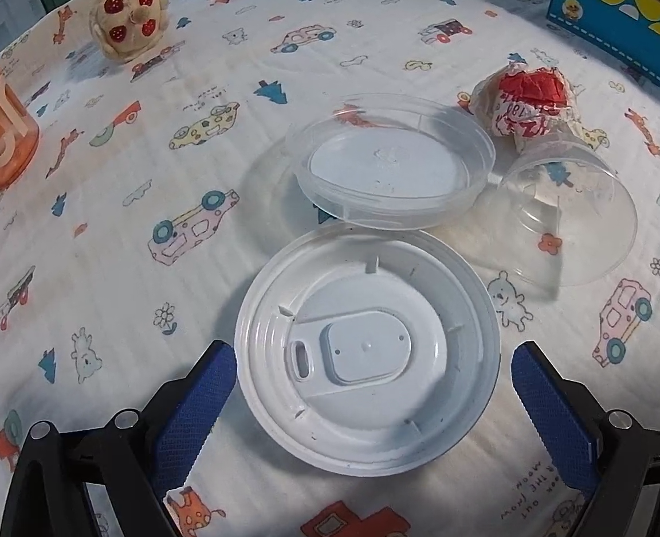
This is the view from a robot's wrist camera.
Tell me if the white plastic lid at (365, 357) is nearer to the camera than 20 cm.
yes
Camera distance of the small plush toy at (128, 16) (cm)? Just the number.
20.7
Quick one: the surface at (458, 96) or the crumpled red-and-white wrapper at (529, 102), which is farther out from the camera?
surface at (458, 96)
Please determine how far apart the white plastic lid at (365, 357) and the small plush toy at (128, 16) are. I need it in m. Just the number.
0.318
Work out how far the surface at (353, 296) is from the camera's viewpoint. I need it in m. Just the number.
0.141
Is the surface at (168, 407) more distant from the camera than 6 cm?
yes
